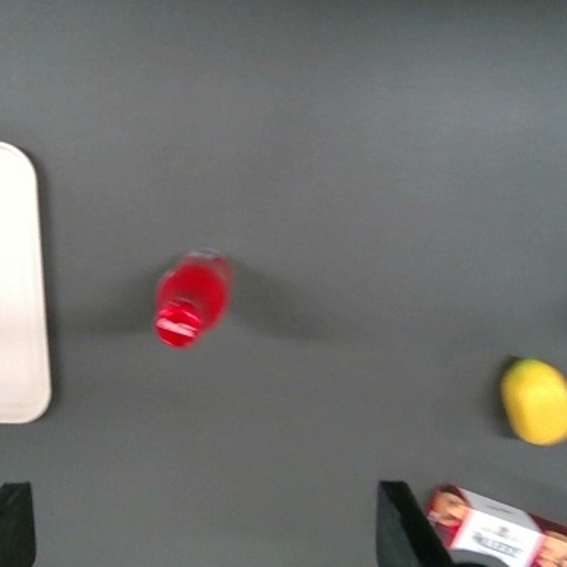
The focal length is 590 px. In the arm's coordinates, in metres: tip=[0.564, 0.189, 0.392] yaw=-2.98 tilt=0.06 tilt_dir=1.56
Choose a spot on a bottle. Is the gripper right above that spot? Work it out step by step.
Bottle: at (193, 290)
Spot straight below the gripper: (230, 276)
Gap right in the picture ≈ -0.023 m
Gap up in the picture ≈ 0.008 m (as if seen from straight overhead; perspective puts the point's pixel below the landing spot)
Picture right, in the arm's axes = (cos(yaw), sin(yaw)) = (cos(-2.98), sin(-2.98)) = (-0.987, -0.161)
Picture up, in the arm's axes = (-sin(yaw), cos(yaw)) = (0.161, -0.987)
Move = gap right * picture right + gap up * picture up = -0.023 * (-0.987, -0.161) + 0.008 * (0.161, -0.987) = (0.024, -0.004) m
Target = tip + move = (0.564, 0.189) + (0.024, -0.004) = (0.588, 0.185) m
Length of the move = sqrt(0.024^2 + (-0.004)^2) = 0.024 m
Lined up (within 0.02 m)? 0.024 >= 0.02, so no
